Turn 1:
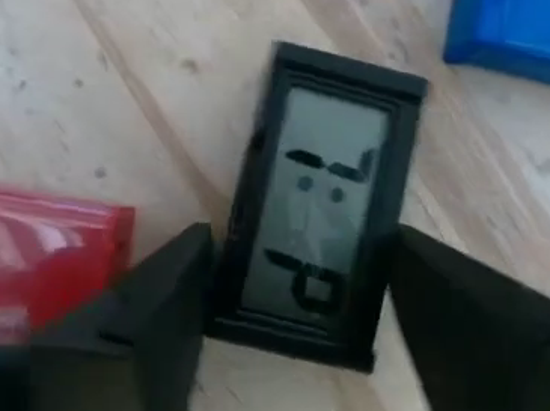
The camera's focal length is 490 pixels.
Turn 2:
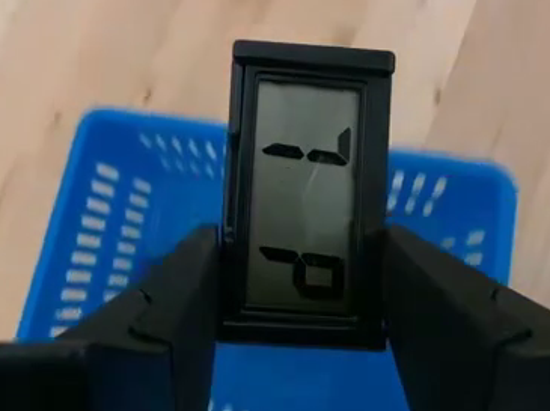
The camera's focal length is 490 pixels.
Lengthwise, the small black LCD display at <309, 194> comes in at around 2.4 in.
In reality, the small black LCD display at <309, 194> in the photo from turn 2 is 1.3 in wide.
